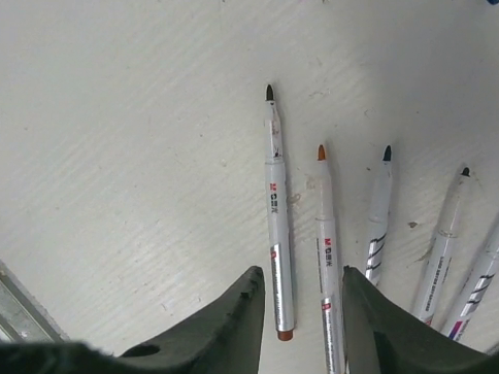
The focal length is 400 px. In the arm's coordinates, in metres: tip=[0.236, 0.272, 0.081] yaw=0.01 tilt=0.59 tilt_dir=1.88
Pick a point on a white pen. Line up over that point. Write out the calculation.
White pen: at (488, 263)
Spot straight below the gripper: (326, 228)
Error right in the picture ≈ 0.079 m
Error up in the picture ≈ -0.013 m
Picture right, in the arm's axes = (cos(yaw), sin(yaw)) = (cos(0.01), sin(0.01)) = (1.000, 0.010)
Picture up, in the arm's axes = (-sin(yaw), cos(yaw)) = (-0.010, 1.000)
Move = error right × picture right + error up × picture up = 0.079 × (1.000, 0.010) + (-0.013) × (-0.010, 1.000) = (0.079, -0.012) m
New position = tip + move = (0.236, 0.272) + (0.079, -0.012) = (0.315, 0.260) m
Length of the move = √(0.079² + (-0.012)²) = 0.080 m
Lined up before the move (within 0.02 m)? 0.080 ≥ 0.02, so no
